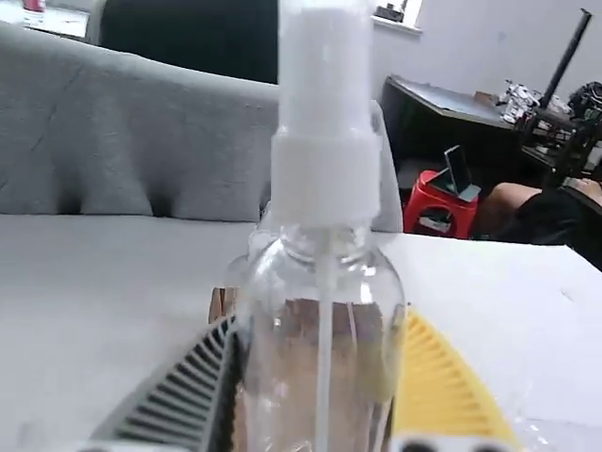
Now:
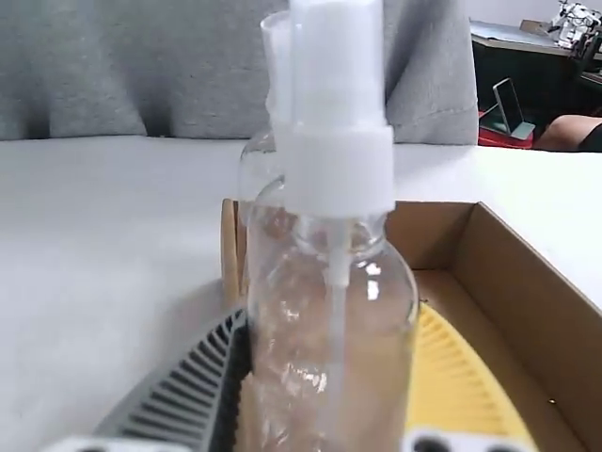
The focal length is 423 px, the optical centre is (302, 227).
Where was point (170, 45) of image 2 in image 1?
[180, 159]
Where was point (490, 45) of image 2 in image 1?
[444, 114]
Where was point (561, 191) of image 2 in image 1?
[460, 271]
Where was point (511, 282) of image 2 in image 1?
hidden
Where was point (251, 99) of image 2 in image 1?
[235, 194]
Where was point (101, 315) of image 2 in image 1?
[129, 358]
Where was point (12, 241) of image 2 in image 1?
[61, 301]
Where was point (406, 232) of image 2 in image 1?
hidden
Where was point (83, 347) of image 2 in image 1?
[120, 379]
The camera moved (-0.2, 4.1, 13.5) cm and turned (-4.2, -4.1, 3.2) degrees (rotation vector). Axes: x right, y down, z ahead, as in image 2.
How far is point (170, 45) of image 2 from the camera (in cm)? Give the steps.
Match in image 1: (180, 159)
Lens distortion: small
Without the rotation = (180, 159) rotated by (4.2, 4.1, -3.2) degrees = (206, 134)
Parallax in y = 134 - 45 = 89 px
Pixels from centre = 134 - 227 = -93 px
Depth = (focal length × move down - pixels from centre × move ahead) / parallax = (423 × 4.1 - (-93) × 13.5) / 89 = (1734.3 - (-1255.5)) / 89 = 2989.8 / 89 = 33.6 cm
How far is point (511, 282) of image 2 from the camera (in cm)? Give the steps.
Match in image 1: hidden, so can't triangulate
Estimated depth ≈ 22.6 cm
